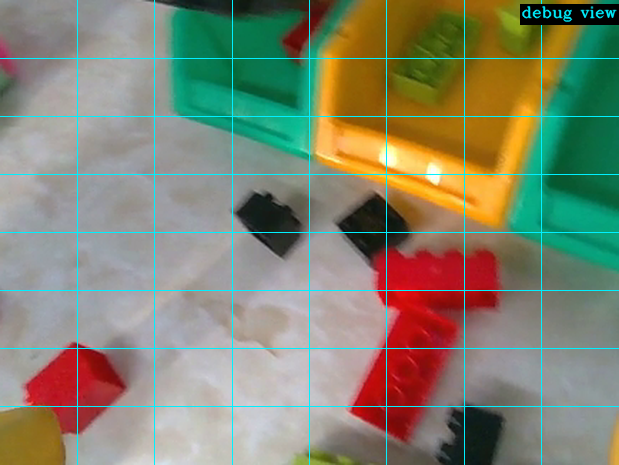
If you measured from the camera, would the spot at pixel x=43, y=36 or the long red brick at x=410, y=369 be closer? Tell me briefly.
The long red brick at x=410, y=369 is the nearer one.
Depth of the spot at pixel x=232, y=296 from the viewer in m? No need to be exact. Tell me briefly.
I'd estimate 0.35 m.
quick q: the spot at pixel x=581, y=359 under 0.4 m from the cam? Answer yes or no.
yes
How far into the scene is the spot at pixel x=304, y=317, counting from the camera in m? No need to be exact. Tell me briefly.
Close to 0.33 m.
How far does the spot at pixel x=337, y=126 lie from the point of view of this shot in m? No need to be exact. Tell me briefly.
0.33 m or so.
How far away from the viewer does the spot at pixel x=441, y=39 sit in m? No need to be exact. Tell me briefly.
Depth: 0.36 m.
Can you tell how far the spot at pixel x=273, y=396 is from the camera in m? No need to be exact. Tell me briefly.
It's 0.32 m away.
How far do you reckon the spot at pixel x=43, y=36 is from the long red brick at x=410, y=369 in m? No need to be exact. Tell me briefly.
Approximately 0.46 m.
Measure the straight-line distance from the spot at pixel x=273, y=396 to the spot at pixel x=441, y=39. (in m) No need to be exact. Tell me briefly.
roughly 0.25 m
